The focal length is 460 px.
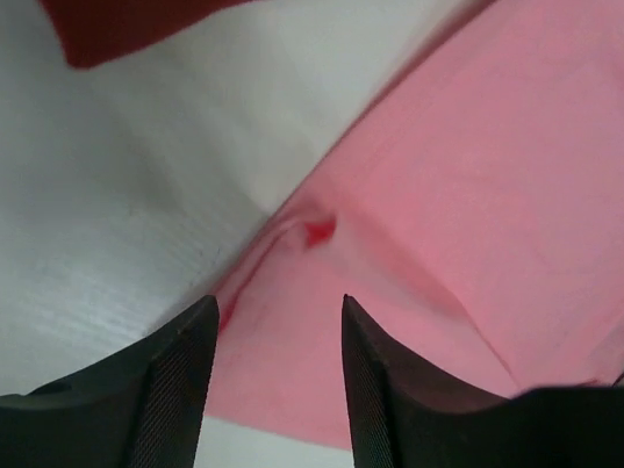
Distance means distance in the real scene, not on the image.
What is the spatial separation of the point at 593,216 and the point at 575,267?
0.159 ft

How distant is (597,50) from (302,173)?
7.07 inches

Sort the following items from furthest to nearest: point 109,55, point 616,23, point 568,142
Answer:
point 568,142, point 616,23, point 109,55

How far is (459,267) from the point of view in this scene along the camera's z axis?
10.70 inches

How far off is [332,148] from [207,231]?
0.194 feet

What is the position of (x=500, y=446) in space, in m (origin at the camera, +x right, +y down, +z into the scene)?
(0.017, 0.019, 0.041)

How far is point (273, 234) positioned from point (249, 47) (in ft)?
0.235

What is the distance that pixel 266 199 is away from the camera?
17.6 cm

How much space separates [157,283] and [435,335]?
193 mm

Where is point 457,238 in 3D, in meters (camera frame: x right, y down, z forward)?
(0.080, 0.003, 0.256)

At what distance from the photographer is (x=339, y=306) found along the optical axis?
229mm

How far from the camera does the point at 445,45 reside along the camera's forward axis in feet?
0.611

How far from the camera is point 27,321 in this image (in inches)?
5.75

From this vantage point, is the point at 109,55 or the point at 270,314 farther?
the point at 270,314

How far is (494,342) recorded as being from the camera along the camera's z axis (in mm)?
349

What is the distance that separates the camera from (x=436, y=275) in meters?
0.263

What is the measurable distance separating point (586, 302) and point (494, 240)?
0.203m

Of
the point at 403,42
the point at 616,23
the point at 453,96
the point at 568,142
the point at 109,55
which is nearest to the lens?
the point at 109,55

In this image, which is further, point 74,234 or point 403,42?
point 403,42

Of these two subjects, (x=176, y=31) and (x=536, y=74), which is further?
(x=536, y=74)

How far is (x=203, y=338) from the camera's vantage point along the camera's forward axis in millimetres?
126

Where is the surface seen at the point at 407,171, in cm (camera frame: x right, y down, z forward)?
(4.3, -2.8, 20.9)

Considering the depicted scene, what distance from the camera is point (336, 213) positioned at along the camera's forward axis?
19.8cm
